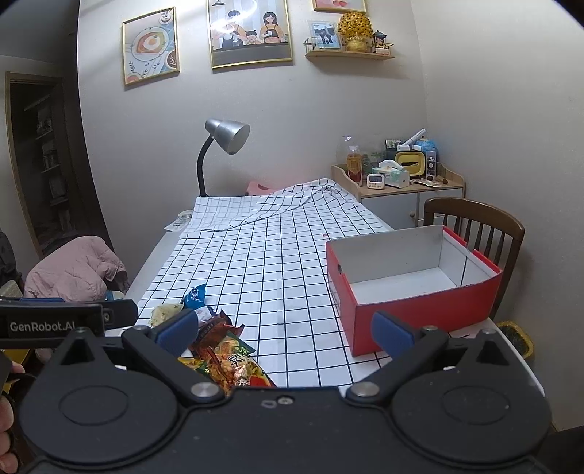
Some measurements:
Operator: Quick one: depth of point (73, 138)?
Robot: 1924mm
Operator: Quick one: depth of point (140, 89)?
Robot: 1023mm
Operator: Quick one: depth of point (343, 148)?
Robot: 1181mm
